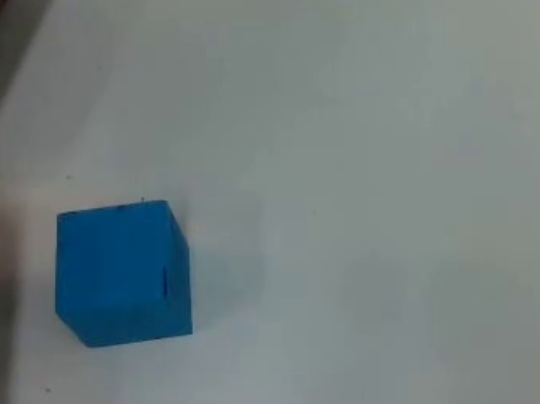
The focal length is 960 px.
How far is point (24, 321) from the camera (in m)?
0.47
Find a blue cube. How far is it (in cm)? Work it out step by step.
Position in the image: (122, 272)
Edge pixels: (112, 207), (130, 343)
Apparent size = √((130 - 112)² + (343 - 207)²) = 137 px
True size ≈ 6.6 cm
Depth = focal length × true size / apparent size = 960 × 6.6 / 137 = 46.2 cm
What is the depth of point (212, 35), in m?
0.54
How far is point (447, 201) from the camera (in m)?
0.49
